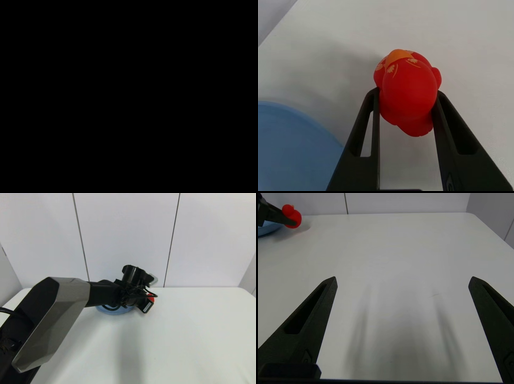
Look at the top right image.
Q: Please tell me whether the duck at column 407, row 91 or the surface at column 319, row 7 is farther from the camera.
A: The surface at column 319, row 7
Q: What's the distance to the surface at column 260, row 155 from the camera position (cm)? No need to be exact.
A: 17 centimetres
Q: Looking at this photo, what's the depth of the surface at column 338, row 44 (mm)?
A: 190 millimetres
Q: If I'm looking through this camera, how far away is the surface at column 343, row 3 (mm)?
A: 201 millimetres
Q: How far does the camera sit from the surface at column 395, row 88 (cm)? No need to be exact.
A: 10 centimetres
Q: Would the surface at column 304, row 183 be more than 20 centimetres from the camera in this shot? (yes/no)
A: No
